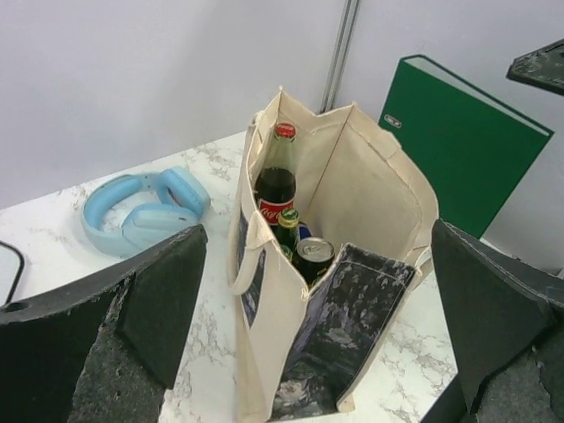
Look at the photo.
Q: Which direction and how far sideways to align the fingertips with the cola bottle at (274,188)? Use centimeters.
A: 6.6 cm left
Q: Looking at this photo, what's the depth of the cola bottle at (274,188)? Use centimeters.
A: 57.0 cm
